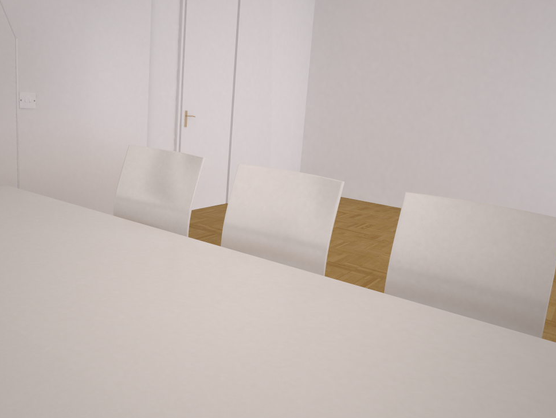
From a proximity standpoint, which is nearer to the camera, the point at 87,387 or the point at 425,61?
the point at 87,387

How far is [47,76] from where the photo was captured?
11.6ft

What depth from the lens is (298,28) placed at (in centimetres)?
634

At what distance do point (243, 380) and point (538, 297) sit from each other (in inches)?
38.8

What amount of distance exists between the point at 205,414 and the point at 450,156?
5.59 m

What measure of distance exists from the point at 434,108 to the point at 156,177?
174 inches

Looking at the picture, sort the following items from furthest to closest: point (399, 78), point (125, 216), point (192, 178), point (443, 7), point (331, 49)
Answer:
1. point (331, 49)
2. point (399, 78)
3. point (443, 7)
4. point (125, 216)
5. point (192, 178)

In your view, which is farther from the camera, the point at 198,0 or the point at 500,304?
the point at 198,0

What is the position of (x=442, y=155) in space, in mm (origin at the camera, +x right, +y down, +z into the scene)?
(1919, -627, 5923)

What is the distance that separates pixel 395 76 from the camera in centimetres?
610

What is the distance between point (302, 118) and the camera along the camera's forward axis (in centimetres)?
683

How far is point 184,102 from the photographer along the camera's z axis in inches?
192

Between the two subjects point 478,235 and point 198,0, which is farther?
point 198,0

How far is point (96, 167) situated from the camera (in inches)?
158

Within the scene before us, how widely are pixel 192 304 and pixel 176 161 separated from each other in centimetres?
122

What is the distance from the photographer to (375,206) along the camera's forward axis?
6.23m

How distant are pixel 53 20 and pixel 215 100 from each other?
2.00 meters

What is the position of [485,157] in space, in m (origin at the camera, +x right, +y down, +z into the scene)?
(2.32, -0.58, 5.66)

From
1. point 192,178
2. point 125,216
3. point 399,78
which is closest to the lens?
point 192,178

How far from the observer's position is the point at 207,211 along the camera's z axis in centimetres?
527

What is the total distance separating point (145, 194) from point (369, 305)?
1395 mm

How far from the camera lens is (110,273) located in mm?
1316

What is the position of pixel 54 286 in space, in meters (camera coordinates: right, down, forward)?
(-0.53, 0.18, 1.20)
